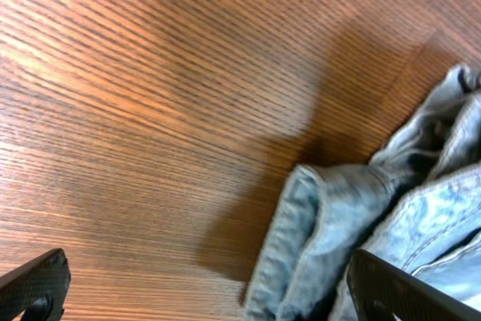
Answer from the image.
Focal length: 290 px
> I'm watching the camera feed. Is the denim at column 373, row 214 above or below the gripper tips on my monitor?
In the camera image, the denim at column 373, row 214 is above the gripper tips.
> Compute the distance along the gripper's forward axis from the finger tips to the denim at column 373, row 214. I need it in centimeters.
4.5 centimeters from the fingertips.
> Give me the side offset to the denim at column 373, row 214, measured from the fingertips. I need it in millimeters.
About 81 millimeters right.
